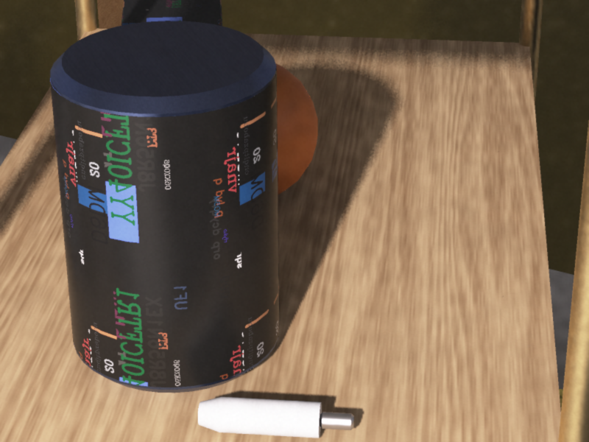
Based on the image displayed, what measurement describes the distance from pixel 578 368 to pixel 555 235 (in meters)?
2.190

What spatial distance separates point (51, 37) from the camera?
11.220 ft

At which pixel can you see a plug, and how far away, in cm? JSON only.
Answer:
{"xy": [270, 417], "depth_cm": 48.9}

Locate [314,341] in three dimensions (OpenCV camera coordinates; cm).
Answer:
(0.7, 4.3, 54.6)

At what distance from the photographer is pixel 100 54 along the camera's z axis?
19.54 inches

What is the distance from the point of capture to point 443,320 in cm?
55.8

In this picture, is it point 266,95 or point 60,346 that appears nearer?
point 266,95

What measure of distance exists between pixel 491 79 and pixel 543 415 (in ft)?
0.947

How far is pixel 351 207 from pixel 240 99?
0.565 feet

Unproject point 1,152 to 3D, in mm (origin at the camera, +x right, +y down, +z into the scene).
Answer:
(-222, -52, 1147)

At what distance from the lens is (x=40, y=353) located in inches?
21.24

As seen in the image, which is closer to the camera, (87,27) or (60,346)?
(60,346)

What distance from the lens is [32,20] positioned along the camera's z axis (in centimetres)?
351.6

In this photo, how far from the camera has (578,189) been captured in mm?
2738

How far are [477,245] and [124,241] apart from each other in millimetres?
176

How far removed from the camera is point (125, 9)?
0.937m

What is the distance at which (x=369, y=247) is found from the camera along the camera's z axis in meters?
0.607

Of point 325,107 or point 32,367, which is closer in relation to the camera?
point 32,367
